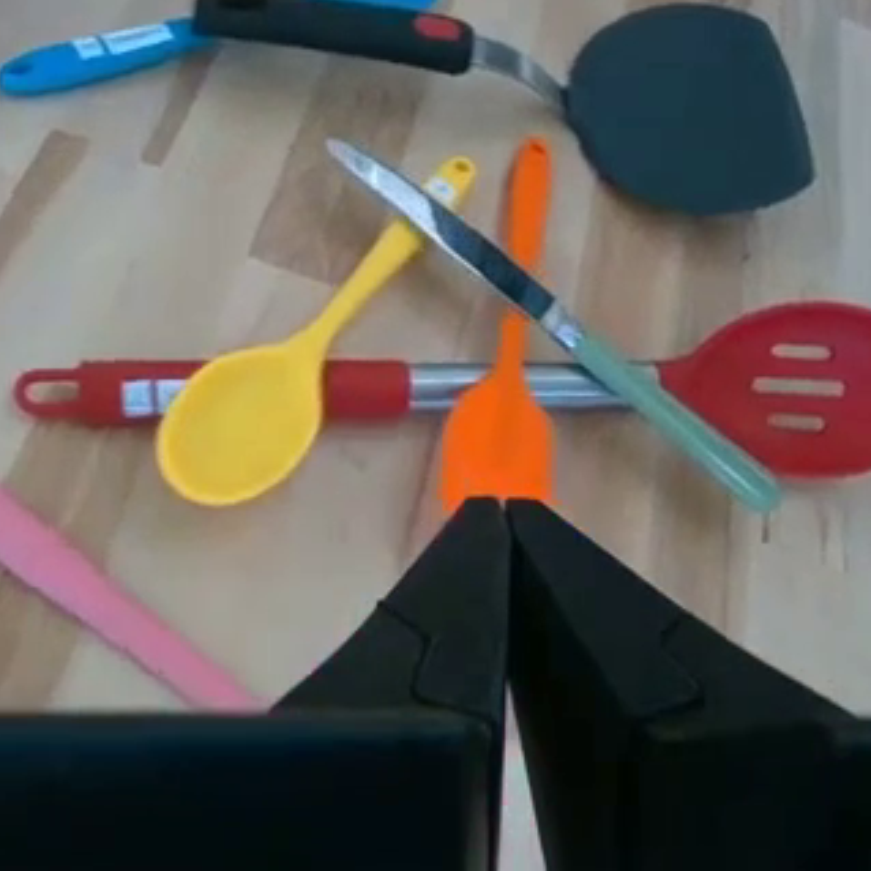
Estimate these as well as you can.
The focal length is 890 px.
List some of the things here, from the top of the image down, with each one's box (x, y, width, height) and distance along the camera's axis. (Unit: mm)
- orange spatula: [440, 137, 112, 376]; 303 mm
- yellow spoon: [156, 156, 319, 349]; 282 mm

